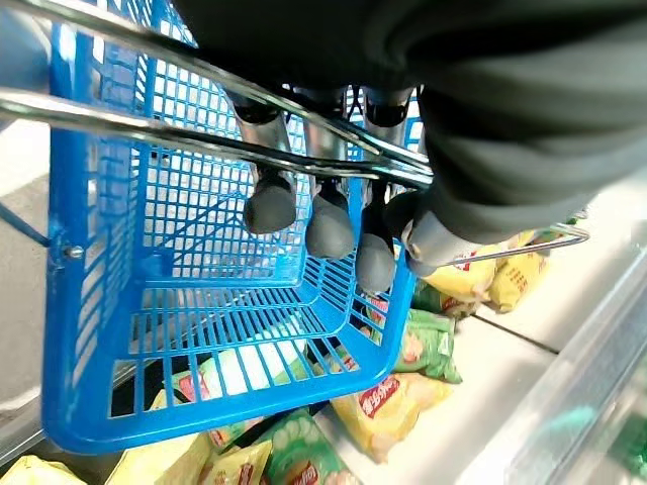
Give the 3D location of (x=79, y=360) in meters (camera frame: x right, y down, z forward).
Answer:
(-0.131, 0.052, 0.165)

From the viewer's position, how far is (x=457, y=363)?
701 mm

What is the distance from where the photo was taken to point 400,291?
0.289 meters

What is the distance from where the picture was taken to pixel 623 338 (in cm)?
29.6

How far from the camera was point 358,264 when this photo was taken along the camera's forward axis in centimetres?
13.0

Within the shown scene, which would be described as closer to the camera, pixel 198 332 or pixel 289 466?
pixel 198 332

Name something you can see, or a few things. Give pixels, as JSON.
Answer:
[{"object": "metal handle", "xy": [153, 125]}]

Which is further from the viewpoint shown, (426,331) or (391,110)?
(426,331)

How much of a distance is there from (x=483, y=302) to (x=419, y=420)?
0.358 meters

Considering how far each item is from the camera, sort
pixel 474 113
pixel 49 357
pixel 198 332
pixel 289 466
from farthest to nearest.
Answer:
pixel 289 466 > pixel 198 332 > pixel 49 357 > pixel 474 113

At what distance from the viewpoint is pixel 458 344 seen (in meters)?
0.744

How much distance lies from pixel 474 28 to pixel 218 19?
49 millimetres

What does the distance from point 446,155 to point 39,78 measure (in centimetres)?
14.7

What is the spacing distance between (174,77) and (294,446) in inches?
23.51

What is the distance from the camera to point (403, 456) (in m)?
0.569

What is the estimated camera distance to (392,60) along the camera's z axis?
6.4 centimetres

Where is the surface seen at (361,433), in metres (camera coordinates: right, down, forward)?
(0.056, 0.316, 0.577)

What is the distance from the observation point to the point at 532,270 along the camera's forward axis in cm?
80.8
